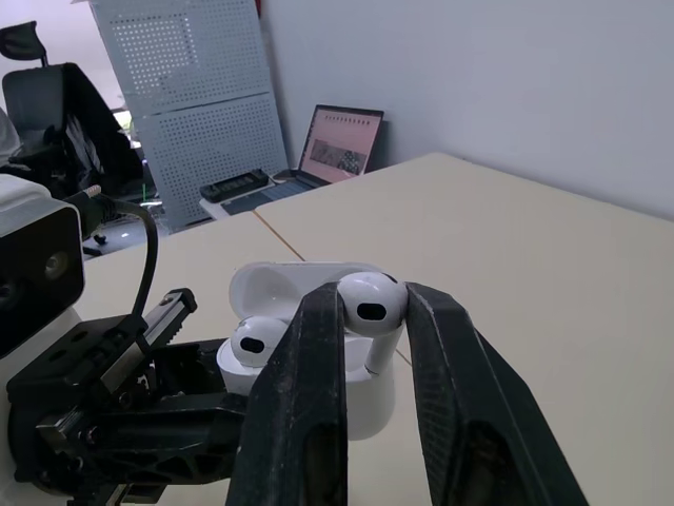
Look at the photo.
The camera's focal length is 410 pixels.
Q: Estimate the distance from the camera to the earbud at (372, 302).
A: Somewhere near 3.8 inches.
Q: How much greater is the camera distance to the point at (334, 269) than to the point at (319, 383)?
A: Something like 2.1 inches.
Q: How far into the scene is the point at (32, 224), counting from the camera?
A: I'd say 4.5 inches.
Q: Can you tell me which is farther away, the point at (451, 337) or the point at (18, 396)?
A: It would be the point at (18, 396).
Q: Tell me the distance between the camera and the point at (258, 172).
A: Around 48.4 inches.
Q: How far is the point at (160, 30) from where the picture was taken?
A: It's 44.4 inches away.
